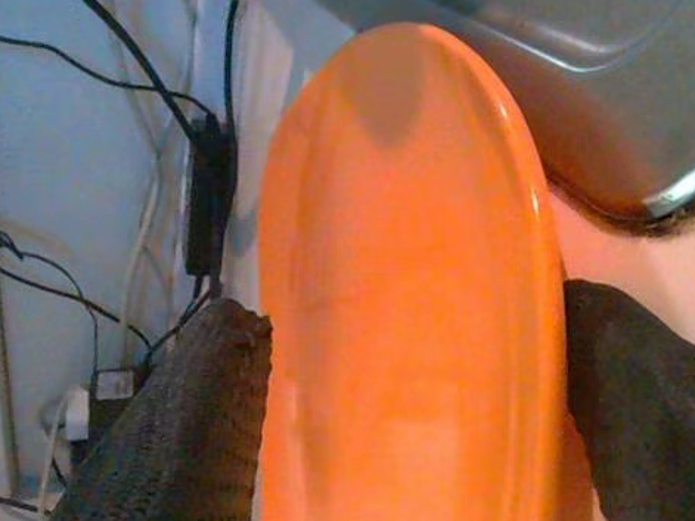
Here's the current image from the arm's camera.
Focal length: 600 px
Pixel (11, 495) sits 27.1 inches from the camera.
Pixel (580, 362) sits 3.5 inches from the camera.
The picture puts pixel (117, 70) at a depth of 18.4 inches.
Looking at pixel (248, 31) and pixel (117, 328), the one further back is pixel (117, 328).
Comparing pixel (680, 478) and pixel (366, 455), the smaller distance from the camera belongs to pixel (680, 478).
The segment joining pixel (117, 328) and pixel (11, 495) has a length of 10.8 inches.
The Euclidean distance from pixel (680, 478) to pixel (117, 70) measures 19.2 inches.
